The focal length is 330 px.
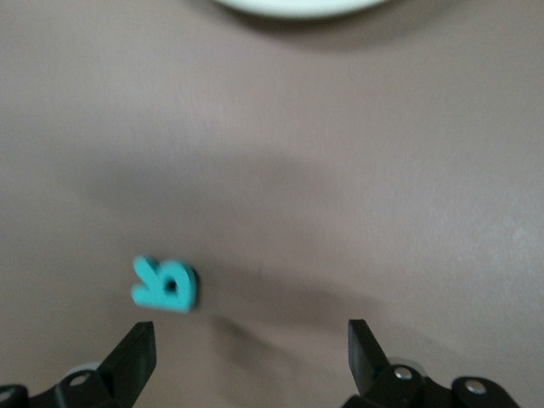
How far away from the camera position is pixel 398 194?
0.169m

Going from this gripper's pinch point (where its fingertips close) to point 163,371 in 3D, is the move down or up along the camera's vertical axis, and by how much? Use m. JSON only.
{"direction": "down", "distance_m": 0.038}

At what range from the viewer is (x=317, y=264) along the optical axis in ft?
0.577

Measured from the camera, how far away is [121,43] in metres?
0.192

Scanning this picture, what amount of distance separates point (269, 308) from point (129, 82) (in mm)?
153

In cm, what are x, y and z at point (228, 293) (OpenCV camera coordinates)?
(-2.6, 5.0, 18.5)

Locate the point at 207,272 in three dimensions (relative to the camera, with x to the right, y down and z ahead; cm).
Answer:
(-3.7, 3.8, 18.6)

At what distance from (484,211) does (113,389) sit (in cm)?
17.8

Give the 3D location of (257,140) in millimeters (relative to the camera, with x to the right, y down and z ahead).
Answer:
(-9, -35, 180)

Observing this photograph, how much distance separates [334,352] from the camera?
175 millimetres

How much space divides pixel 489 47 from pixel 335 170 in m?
0.096

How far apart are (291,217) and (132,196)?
9.4cm

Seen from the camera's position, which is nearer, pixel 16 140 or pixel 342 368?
pixel 342 368

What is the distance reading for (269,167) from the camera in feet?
0.588

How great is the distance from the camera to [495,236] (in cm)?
16.2

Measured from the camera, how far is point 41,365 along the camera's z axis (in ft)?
0.673

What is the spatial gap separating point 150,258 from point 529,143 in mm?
208

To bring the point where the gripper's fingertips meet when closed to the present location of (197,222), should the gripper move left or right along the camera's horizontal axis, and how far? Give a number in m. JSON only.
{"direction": "left", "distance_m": 0.032}

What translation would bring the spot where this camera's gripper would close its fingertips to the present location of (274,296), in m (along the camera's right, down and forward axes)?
(0.011, -0.010, 0.016)

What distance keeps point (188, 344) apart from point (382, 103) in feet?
0.562

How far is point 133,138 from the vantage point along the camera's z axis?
192 millimetres

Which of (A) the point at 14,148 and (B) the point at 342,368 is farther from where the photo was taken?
(A) the point at 14,148

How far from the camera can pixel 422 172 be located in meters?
0.167

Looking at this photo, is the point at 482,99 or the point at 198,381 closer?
the point at 482,99

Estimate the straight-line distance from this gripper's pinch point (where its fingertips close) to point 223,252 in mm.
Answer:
43
